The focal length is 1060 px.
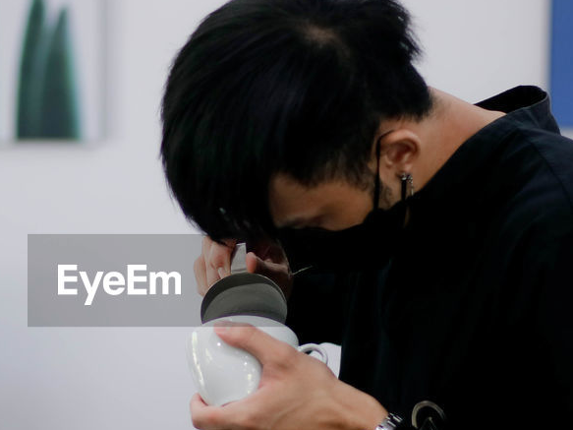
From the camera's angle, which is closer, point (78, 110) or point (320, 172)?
point (320, 172)

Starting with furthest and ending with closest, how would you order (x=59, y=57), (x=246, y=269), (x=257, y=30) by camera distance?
(x=59, y=57), (x=246, y=269), (x=257, y=30)

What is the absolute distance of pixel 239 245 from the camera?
1.46 m

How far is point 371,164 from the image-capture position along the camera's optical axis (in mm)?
1108

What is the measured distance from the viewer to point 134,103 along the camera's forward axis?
2.34m

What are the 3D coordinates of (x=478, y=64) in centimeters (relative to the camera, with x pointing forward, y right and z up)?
(242, 43, 33)

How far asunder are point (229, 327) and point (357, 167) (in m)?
0.24

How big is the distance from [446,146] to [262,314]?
30 centimetres

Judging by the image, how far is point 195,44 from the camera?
3.44 feet

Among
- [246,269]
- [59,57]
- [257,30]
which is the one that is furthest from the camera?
[59,57]

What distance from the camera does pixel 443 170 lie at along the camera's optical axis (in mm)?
1150

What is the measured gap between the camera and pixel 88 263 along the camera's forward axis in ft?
7.60

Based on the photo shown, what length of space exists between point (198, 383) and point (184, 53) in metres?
0.38

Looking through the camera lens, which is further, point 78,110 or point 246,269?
point 78,110

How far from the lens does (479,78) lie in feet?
7.96

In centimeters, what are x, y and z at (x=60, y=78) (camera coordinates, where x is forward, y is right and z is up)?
(230, -49, 30)

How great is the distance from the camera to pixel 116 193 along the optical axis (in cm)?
233

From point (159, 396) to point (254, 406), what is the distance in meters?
1.27

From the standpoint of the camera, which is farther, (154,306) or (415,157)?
(154,306)

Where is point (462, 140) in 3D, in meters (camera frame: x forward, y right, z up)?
(1.21, 0.20, 0.08)

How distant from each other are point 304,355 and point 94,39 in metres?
1.33

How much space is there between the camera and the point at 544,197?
1037mm

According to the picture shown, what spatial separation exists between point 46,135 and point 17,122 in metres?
0.07
